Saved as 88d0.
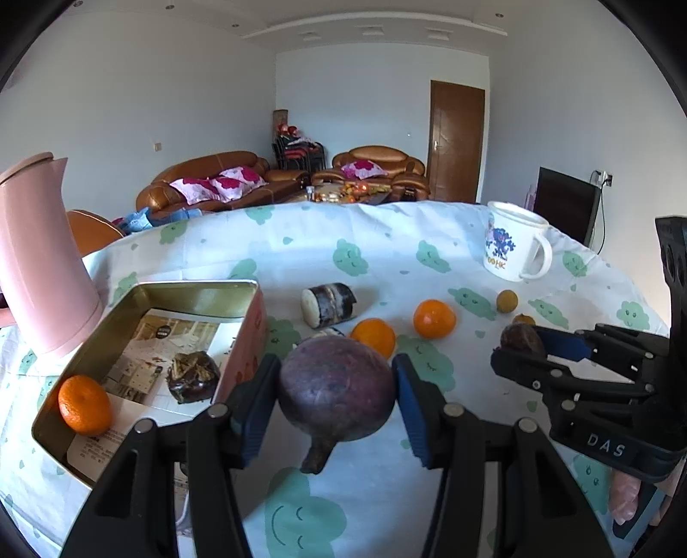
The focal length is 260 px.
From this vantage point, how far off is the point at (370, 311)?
26.4 cm
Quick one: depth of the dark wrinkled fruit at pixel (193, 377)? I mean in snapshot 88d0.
15.5 cm
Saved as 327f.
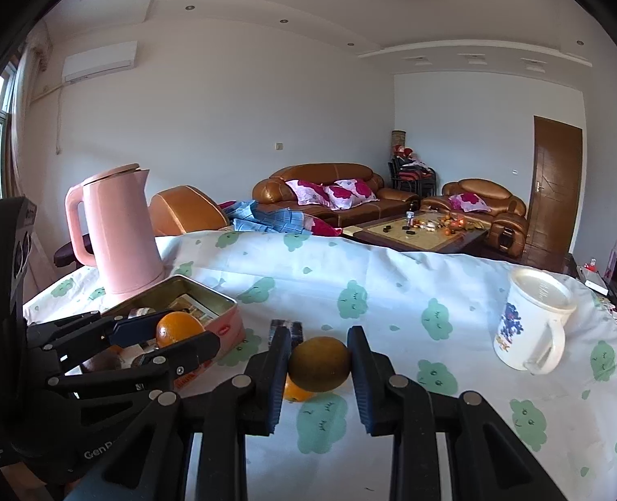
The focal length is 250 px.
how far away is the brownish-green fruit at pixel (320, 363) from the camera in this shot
9.7 cm
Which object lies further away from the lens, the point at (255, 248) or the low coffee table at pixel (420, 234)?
the low coffee table at pixel (420, 234)
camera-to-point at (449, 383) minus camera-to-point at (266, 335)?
-9.4 cm
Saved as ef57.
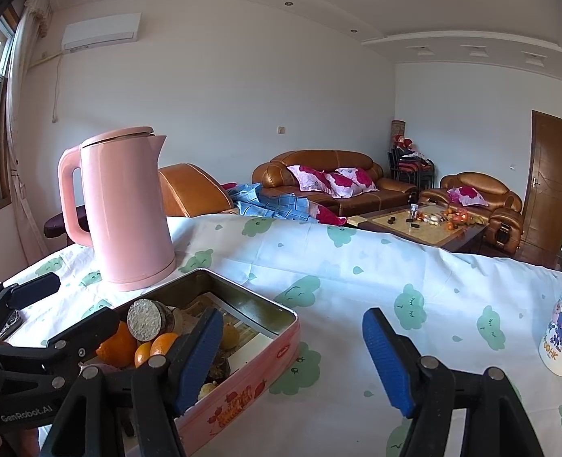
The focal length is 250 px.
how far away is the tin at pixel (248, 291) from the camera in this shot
24.8 cm
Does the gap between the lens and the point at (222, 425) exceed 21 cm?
no
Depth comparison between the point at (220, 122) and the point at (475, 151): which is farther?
the point at (475, 151)
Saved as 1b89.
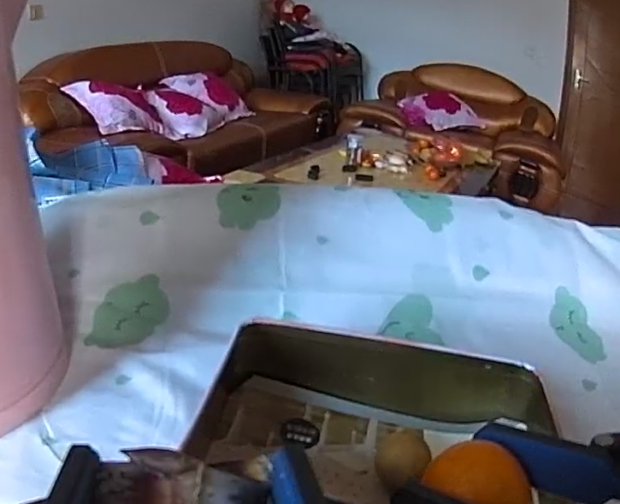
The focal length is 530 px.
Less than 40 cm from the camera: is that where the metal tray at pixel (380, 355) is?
yes
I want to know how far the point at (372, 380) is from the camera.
25.3 cm
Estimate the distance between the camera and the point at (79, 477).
9.0 cm
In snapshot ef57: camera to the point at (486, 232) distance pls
220.8 cm
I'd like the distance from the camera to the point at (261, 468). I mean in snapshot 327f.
13.2 cm
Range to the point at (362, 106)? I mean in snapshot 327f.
351.1 cm
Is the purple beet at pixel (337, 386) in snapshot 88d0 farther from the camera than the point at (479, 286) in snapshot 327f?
no
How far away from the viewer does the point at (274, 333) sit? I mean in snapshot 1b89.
24.9 cm
